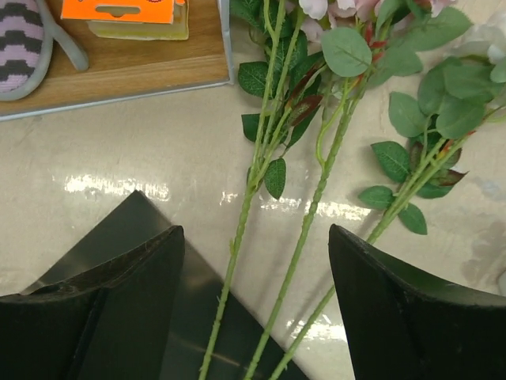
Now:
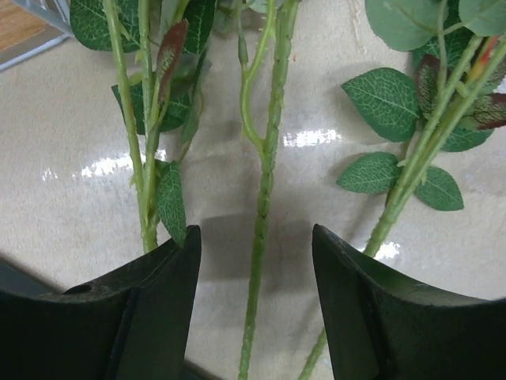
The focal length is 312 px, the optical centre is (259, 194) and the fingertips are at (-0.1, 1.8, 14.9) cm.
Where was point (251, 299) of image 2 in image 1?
[292, 264]
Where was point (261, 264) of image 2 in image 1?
[305, 237]
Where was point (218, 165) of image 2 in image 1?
[290, 173]
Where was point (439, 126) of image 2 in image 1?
[418, 179]
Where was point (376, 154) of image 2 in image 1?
[382, 187]
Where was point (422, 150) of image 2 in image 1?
[407, 190]
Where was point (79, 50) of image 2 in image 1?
[230, 91]
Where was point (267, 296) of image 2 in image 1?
[301, 262]
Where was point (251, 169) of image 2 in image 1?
[310, 178]
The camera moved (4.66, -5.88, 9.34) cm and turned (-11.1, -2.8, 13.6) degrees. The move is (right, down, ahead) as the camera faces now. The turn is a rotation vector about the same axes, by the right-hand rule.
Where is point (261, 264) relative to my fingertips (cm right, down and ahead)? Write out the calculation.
Same point in image 1: (305, 237)
Lens distortion: small
With the camera's turn undone = (305, 237) rotated by (11.1, 2.8, -13.6) degrees = (322, 163)
Disparity in y = 163 - 264 = -101 px
Pixels from centre = 163 - 194 = -31 px
Depth = (focal length * move down - pixels from centre * move ahead) / disparity = (312 * (-5.88) - (-31) * 9.34) / (-101) = (-1834.56 - (-289.54)) / (-101) = -1545.02 / (-101) = 15.3 cm
Right of the camera = (x - centre x) * depth / focal length = (261 - 259) * 15.3 / 312 = 0.1 cm
Down from the camera = (y - centre y) * depth / focal length = (264 - 194) * 15.3 / 312 = 3.4 cm
Offset = (right, down, depth) - fingertips = (0.1, 3.4, 15.3) - (-0.1, 1.8, 14.9) = (0.2, 1.6, 0.4) cm
Would the fingertips close on that exact spot? maybe
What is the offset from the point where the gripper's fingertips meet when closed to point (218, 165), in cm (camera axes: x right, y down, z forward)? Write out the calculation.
Same point in image 1: (290, 173)
Lens distortion: small
With the camera's turn undone = (290, 173) rotated by (11.1, 2.8, -13.6) degrees = (293, 102)
Disparity in x = 293 - 218 = 75 px
Pixels from centre = 293 - 259 = 34 px
Depth = (focal length * move right - pixels from centre * move ahead) / disparity = (312 * 4.66 - 34 * 9.34) / 75 = (1453.92 - 317.56) / 75 = 1136.36 / 75 = 15.2 cm
Right of the camera = (x - centre x) * depth / focal length = (218 - 259) * 15.2 / 312 = -2.0 cm
Down from the camera = (y - centre y) * depth / focal length = (165 - 194) * 15.2 / 312 = -1.4 cm
Offset = (right, down, depth) - fingertips = (-2.0, -1.4, 15.2) - (-0.1, 1.8, 14.9) = (-1.9, -3.2, 0.3) cm
Would the fingertips close on that exact spot? no
